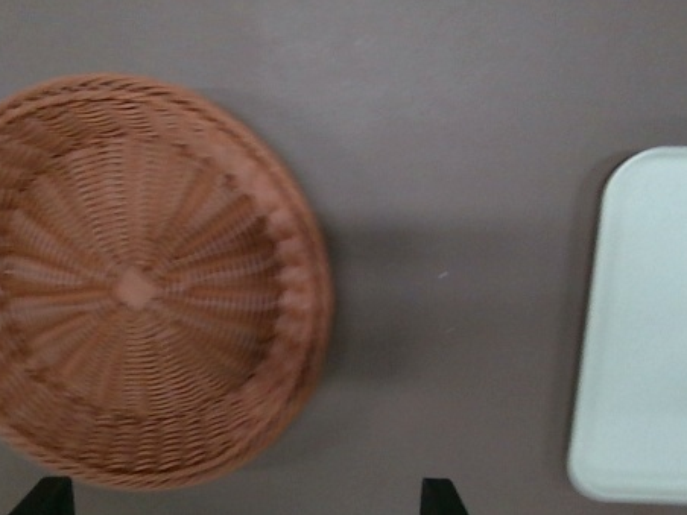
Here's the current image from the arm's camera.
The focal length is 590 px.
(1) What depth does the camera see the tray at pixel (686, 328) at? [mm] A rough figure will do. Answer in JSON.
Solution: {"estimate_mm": 443}
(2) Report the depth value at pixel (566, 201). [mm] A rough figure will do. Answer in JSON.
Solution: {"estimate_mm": 428}
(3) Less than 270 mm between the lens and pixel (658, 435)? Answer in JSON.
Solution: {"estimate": false}
